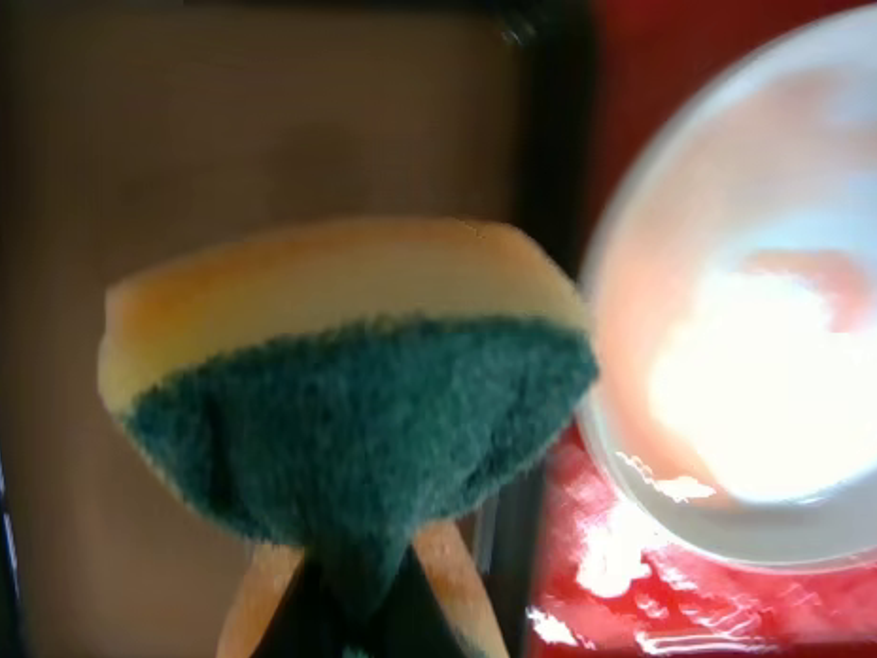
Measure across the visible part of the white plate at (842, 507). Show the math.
True size: about 19.1 cm
Edge pixels: (774, 44), (774, 568)
Apparent size = 568 - 44 = 524 px
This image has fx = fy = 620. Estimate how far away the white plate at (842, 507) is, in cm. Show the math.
Distance from the camera = focal length * true size / apparent size = 620 * 19.1 / 524 = 22.6 cm
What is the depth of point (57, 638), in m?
0.23
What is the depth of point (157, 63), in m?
0.18
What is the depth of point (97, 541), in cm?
22.0
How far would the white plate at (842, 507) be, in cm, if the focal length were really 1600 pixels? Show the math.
Distance from the camera = focal length * true size / apparent size = 1600 * 19.1 / 524 = 58.3 cm
